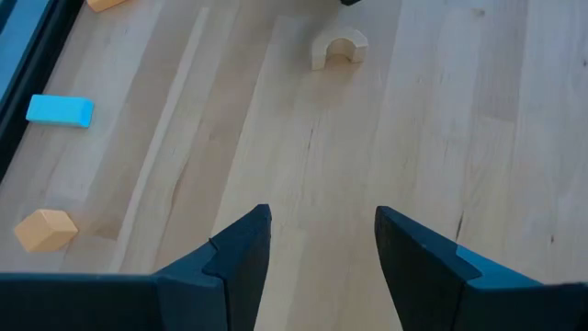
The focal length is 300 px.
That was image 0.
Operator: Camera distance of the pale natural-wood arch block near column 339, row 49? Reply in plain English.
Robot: Around 33.1 centimetres.
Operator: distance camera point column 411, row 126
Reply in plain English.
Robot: Roughly 31.9 centimetres from the viewpoint.
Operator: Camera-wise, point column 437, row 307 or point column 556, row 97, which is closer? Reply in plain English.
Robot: Point column 437, row 307, by the look of it.
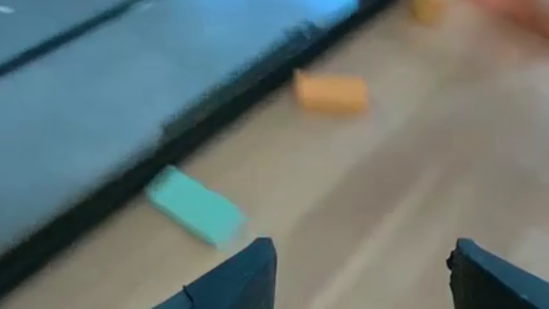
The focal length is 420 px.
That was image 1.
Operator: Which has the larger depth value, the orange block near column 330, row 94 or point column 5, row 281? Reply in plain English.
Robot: The more distant is the orange block near column 330, row 94.
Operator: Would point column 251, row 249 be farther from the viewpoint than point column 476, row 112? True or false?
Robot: False
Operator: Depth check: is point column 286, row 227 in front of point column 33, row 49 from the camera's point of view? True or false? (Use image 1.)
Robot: True
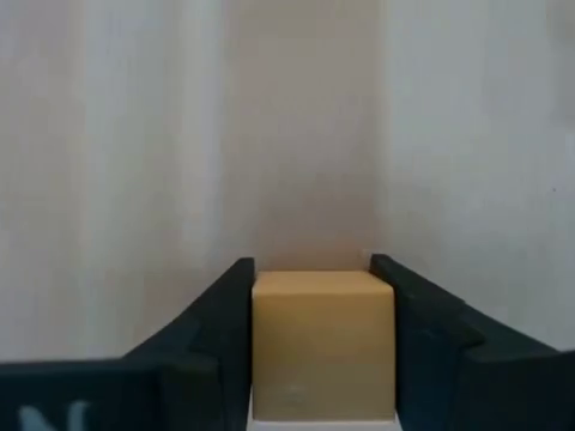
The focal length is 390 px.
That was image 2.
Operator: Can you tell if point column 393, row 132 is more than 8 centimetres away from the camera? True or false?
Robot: True
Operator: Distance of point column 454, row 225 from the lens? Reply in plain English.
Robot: The camera is 10.9 centimetres from point column 454, row 225.
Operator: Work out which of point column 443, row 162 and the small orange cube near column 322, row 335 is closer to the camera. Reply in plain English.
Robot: Pretty sure it's the small orange cube near column 322, row 335.
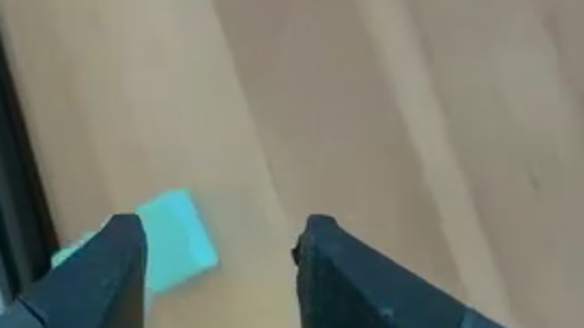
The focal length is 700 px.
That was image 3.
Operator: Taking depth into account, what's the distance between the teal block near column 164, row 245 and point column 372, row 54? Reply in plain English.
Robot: I'd say 9.6 centimetres.
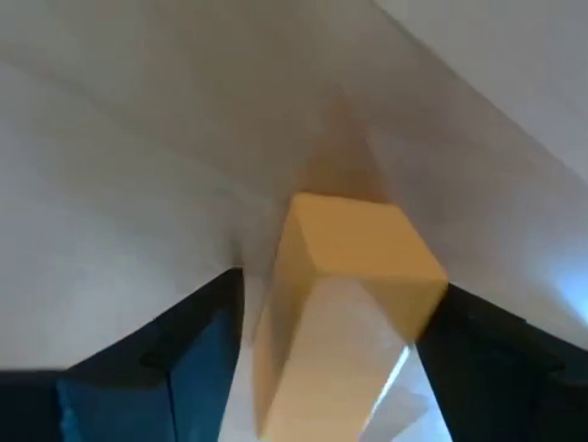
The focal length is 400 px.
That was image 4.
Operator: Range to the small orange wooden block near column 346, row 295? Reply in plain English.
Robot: Approximately 8.0 centimetres.
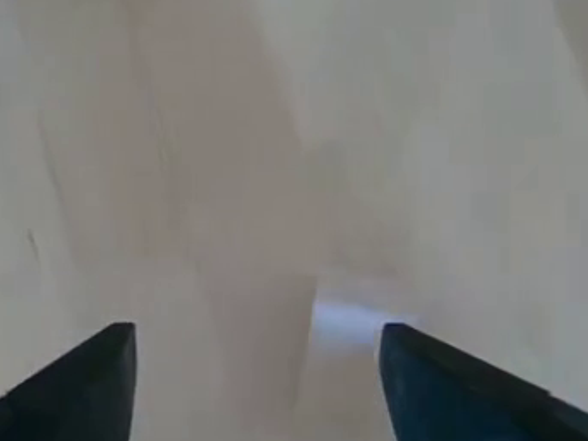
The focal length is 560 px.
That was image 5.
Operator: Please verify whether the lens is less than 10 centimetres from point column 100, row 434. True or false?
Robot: True
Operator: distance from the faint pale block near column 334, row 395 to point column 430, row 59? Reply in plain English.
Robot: They're about 11.6 centimetres apart.
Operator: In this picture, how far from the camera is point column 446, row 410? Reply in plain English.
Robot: It's about 8.4 centimetres away.
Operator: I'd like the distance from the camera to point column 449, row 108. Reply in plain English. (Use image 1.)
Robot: 39.3 centimetres.
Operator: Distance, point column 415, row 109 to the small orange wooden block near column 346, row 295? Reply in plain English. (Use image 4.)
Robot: My estimate is 4.6 centimetres.
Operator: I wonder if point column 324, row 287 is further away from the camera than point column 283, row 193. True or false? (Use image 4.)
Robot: False
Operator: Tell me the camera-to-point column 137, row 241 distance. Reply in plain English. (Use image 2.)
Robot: Estimated at 11.5 centimetres.
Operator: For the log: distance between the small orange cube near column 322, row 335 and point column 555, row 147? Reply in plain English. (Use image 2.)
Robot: Somewhere around 8.4 centimetres.
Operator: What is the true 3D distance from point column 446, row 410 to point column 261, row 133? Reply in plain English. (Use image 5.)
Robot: Approximately 13.3 centimetres.
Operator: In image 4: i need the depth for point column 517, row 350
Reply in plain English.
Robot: Around 6.4 centimetres.
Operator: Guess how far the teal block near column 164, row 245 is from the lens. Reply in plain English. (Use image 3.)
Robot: Maybe 24.4 centimetres.
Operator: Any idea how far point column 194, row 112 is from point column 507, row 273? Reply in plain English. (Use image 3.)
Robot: I'd say 11.3 centimetres.
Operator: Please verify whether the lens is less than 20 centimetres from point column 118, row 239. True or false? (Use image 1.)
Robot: False
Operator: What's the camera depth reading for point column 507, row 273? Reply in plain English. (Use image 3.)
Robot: 21.3 centimetres from the camera.
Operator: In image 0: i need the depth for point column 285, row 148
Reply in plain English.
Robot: That's 31.9 centimetres.
